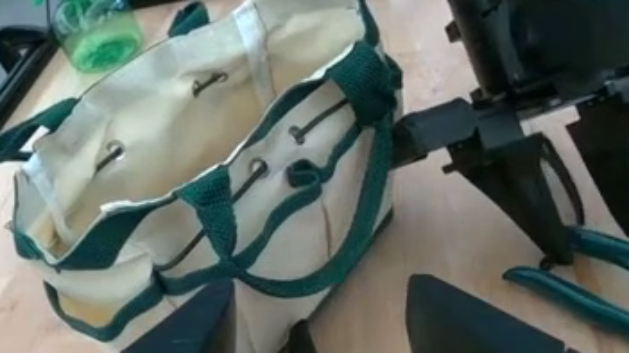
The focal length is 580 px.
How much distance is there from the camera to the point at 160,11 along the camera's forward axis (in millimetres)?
699

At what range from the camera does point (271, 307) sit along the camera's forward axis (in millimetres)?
279

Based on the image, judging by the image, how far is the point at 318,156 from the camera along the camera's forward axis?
26.1cm

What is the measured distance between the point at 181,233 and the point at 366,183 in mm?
100

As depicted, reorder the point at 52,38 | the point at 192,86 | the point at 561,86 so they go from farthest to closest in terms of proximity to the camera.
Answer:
the point at 52,38
the point at 192,86
the point at 561,86

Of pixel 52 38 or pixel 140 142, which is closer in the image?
pixel 140 142

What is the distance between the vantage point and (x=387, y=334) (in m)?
0.318

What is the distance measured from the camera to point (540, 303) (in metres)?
0.315

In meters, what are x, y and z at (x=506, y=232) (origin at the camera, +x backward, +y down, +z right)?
(-0.355, 0.033, 0.113)

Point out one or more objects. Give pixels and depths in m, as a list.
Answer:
- upright cream gardening bag (205,190): 0.223 m

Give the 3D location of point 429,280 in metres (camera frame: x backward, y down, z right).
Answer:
(-0.104, 0.018, 0.020)

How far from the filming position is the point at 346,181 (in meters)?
0.278

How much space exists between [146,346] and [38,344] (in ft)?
1.087

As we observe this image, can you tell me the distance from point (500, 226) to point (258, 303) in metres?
0.165

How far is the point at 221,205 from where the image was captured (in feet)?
0.752

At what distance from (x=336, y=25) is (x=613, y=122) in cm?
15.7

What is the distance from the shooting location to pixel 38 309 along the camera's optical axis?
378 mm

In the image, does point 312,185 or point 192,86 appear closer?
point 312,185
